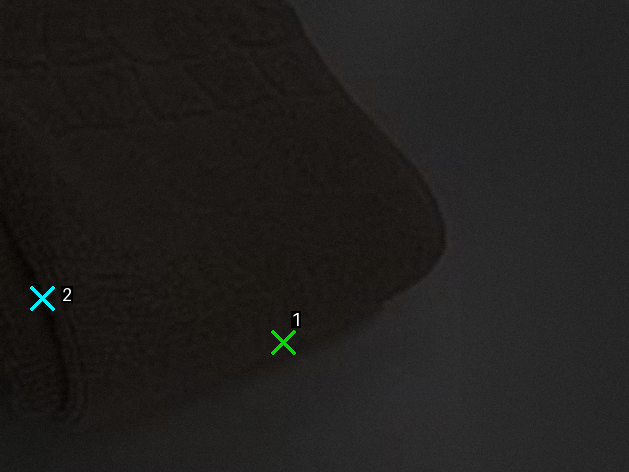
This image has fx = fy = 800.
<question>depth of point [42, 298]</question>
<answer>Approx. 211mm</answer>
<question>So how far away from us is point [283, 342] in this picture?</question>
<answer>Approx. 267mm</answer>
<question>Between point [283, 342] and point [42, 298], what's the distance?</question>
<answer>Approx. 87mm</answer>
